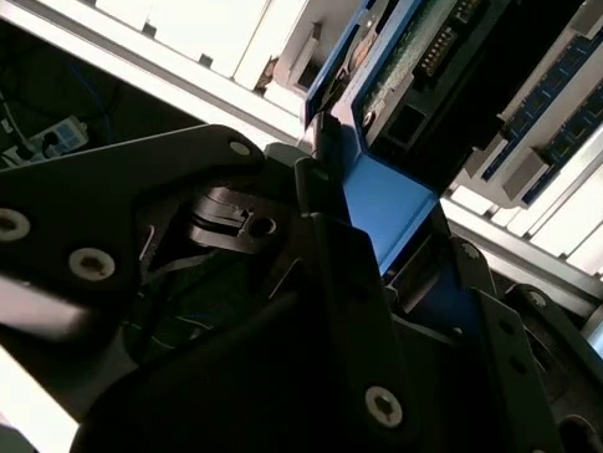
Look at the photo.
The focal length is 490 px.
Please determine how far apart pixel <254, 228> and pixel <52, 209> are. Answer in cm. Return JSON.

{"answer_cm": 4.5}

Calculate the distance from pixel <593, 14> to pixel <545, 88>. Answer in cm. Return JSON.

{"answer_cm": 5.0}

Of pixel <90, 174> and pixel <545, 88>, which sits deeper in the scene? Return JSON.

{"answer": "pixel <545, 88>"}

What depth would a depth sensor at the camera report for pixel <323, 264> in cm? Return JSON.

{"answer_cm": 8.5}

how far is it pixel <90, 174> to pixel <323, 264>
Answer in cm. Return JSON.

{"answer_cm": 4.2}

So how far away from us is pixel <254, 228> in this picture in cm? Return JSON.

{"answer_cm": 11.1}

Please report the distance between the lens and pixel <593, 14>. Answer in cm. Return JSON.

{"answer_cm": 27.6}

depth of pixel <586, 61>
Answer in cm. Return JSON.

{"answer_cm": 27.9}

